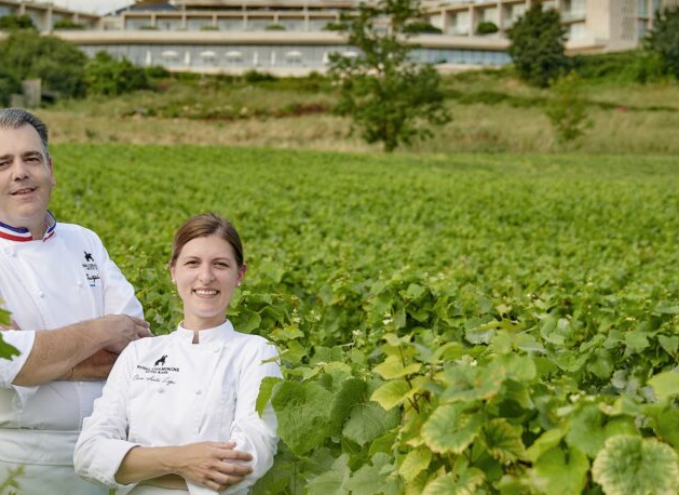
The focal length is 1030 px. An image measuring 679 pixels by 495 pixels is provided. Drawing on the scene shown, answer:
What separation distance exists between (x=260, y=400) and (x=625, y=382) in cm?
362

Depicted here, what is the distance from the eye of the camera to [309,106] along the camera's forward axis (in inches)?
2826

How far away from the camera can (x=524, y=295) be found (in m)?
6.89

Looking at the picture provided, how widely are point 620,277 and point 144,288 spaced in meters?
4.69

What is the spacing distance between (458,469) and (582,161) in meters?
43.9

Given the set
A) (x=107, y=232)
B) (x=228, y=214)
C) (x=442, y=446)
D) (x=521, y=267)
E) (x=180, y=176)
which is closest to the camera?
(x=442, y=446)

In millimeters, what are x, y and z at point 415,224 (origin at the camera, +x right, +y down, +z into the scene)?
(1285, -392, 17755)

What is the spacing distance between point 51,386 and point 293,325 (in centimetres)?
149

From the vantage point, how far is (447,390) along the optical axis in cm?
216

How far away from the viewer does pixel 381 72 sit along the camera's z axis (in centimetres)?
5733

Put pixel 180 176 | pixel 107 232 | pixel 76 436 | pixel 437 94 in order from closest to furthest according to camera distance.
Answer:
pixel 76 436 < pixel 107 232 < pixel 180 176 < pixel 437 94

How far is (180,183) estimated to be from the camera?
2746 centimetres

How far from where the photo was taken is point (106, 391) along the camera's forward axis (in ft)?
9.97

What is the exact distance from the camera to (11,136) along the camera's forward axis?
11.2 ft

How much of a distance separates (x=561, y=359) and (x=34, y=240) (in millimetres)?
2410

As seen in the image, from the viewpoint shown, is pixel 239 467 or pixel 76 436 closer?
pixel 239 467

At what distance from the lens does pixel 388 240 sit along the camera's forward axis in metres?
13.7

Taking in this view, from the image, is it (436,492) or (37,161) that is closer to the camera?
(436,492)

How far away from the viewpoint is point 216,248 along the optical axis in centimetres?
308

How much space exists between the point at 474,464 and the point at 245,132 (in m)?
59.0

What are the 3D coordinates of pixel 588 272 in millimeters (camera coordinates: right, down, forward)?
(2296, 237, 9635)

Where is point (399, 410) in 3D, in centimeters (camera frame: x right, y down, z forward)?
(17, 46, 293)
